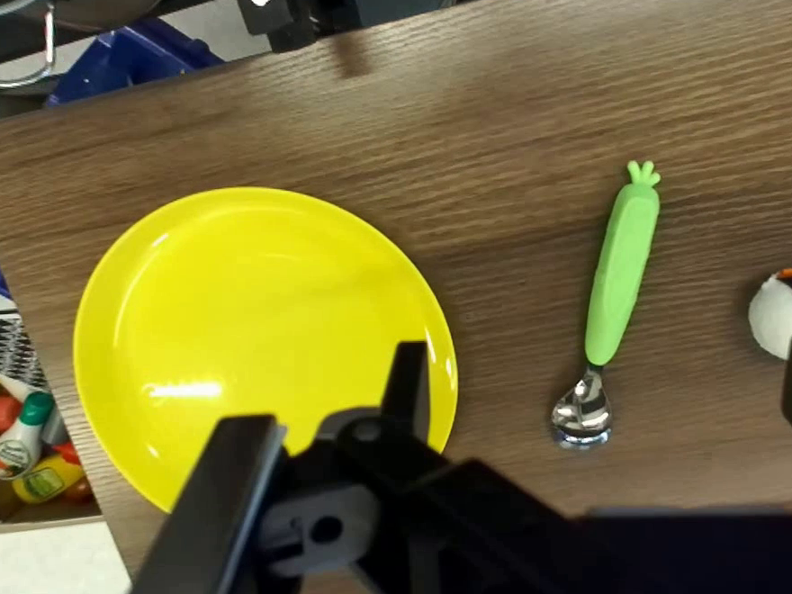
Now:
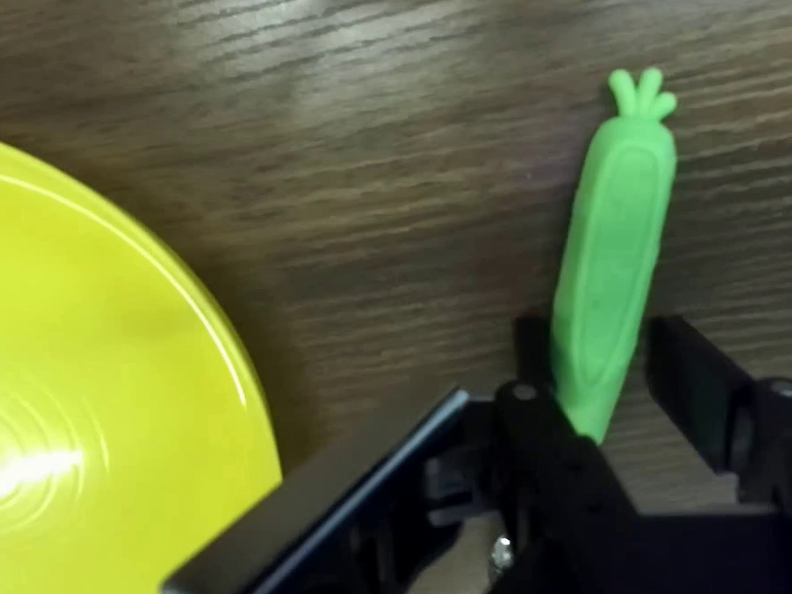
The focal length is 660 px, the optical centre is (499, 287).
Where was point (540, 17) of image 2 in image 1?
[589, 133]
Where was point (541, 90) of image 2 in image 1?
[589, 169]
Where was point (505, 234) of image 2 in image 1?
[569, 242]
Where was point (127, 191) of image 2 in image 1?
[368, 221]
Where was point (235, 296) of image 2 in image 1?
[423, 277]
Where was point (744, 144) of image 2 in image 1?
[692, 195]
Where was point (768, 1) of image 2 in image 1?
[702, 126]
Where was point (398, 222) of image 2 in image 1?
[513, 236]
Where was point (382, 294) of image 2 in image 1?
[503, 274]
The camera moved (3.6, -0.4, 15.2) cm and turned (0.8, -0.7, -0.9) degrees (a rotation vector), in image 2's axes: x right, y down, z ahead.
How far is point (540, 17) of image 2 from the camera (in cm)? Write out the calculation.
Match in image 1: (589, 133)
Lens distortion: small
Corrected for the turn = (589, 133) rotated by (-0.8, 0.7, 0.9) degrees = (599, 144)
Disparity in y = 144 − 17 = 127 px
Pixels from centre = 144 − 287 = -143 px
Depth = (focal length × move down − pixels from centre × move ahead) / disparity = (660 × (-0.4) − (-143) × 15.2) / 127 = (-264 − (-2173.6)) / 127 = 1909.6 / 127 = 15.0 cm
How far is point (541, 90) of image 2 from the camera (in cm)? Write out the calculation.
Match in image 1: (589, 169)
Lens distortion: small
Corrected for the turn = (589, 169) rotated by (-0.8, 0.7, 0.9) degrees = (599, 180)
Disparity in y = 180 − 90 = 90 px
Pixels from centre = 180 − 287 = -107 px
Depth = (focal length × move down − pixels from centre × move ahead) / disparity = (660 × (-0.4) − (-107) × 15.2) / 90 = (-264 − (-1626.4)) / 90 = 1362.4 / 90 = 15.1 cm
